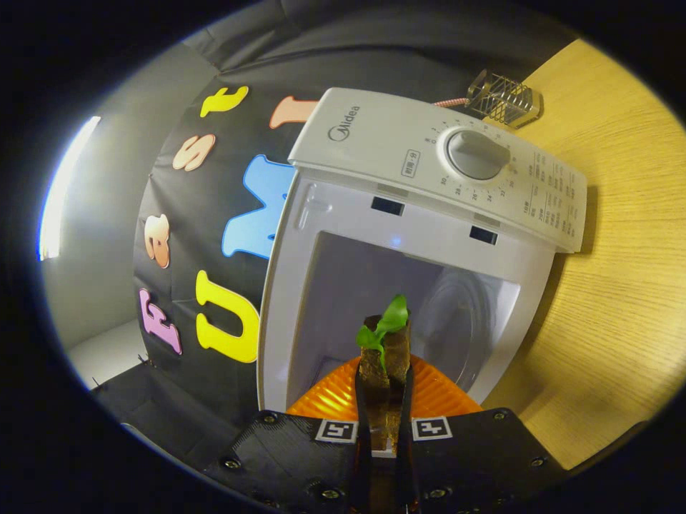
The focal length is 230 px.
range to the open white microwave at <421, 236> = 16.0 centimeters
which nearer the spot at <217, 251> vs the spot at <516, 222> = the spot at <516, 222>
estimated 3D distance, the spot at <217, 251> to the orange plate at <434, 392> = 73.4 centimeters
